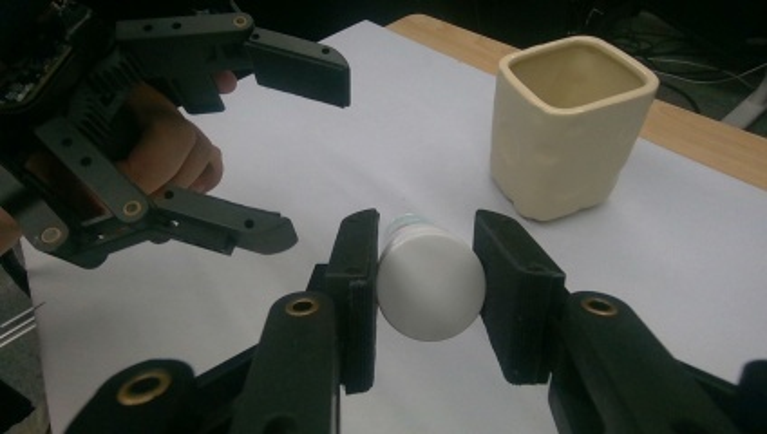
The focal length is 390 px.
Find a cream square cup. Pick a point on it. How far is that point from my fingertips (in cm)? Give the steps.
Where the fingertips would meet: at (414, 239), depth ≈ 11.2 cm
Cream square cup: at (576, 89), depth ≈ 30.3 cm
Forward = object depth − fingertip depth = 30.3 − 11.2 = 19.1 cm
Right of the fingertips ≈ 14.1 cm
Down from the fingertips ≈ -10.5 cm
Straight-line distance = √(forward² + right² + down²) = √(19.1² + 14.1² + (-10.5)²) = 26.0 cm
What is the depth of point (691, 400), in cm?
4.8
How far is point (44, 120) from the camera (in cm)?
13.5
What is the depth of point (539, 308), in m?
0.072
